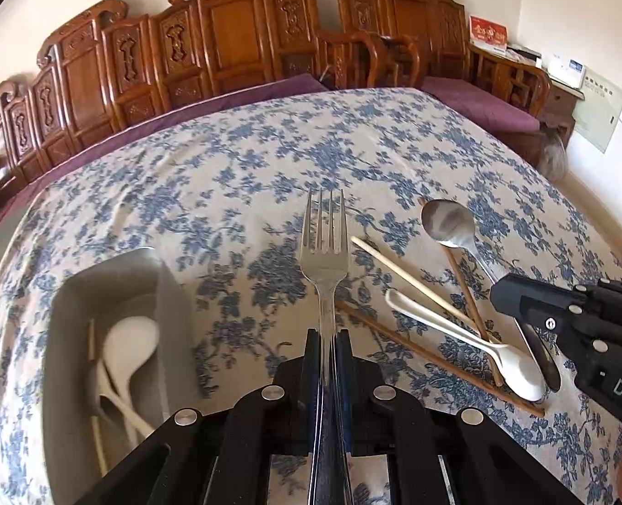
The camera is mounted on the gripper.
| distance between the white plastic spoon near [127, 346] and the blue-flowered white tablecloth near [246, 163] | 27.3 cm |
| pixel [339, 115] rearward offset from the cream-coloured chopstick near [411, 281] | 23.7 cm |
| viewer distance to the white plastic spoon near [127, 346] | 16.9 cm |
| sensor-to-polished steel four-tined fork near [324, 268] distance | 14.9 cm |
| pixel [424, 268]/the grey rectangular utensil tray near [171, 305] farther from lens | pixel [424, 268] |
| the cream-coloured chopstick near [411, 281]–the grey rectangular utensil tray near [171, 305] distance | 18.4 cm |
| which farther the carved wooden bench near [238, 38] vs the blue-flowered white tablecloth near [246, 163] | the carved wooden bench |
